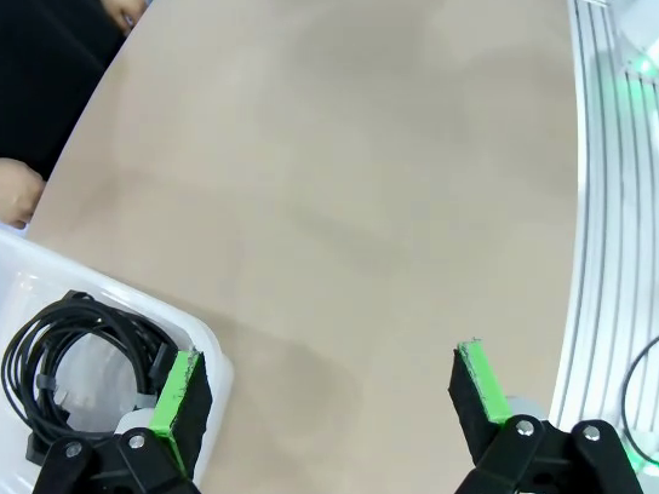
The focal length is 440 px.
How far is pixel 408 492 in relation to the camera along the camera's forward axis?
326 millimetres

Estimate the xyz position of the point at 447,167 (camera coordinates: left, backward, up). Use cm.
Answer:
(-11.6, -41.7, 7.8)

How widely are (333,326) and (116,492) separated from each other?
0.297 metres

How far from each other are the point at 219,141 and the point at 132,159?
0.108 meters

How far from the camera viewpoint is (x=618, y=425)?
439 mm

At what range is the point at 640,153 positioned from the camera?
0.554m

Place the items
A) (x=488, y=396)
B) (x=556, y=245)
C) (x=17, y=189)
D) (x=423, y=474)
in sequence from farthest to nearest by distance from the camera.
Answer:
(x=17, y=189) → (x=556, y=245) → (x=423, y=474) → (x=488, y=396)

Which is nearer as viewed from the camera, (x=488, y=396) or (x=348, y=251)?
(x=488, y=396)

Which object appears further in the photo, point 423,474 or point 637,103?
point 637,103

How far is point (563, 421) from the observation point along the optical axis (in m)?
0.456

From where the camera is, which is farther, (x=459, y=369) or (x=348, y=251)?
(x=348, y=251)

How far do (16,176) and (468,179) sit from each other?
59.1 centimetres

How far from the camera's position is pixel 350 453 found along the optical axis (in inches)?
13.46

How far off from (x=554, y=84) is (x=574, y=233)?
0.185 metres

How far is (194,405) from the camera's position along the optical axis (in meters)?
0.121

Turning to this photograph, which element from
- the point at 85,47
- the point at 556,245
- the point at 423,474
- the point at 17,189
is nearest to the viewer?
the point at 423,474

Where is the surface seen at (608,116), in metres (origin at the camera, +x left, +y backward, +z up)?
(-0.444, -0.579, 0.207)

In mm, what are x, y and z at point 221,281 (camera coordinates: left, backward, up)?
(102, -402, -32)

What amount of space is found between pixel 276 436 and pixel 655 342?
49.8 cm

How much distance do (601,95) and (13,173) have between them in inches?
35.81

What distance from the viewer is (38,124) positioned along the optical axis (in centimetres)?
52.9

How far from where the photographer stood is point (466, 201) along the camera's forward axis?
15.88 inches

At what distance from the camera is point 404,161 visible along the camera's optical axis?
0.423 m
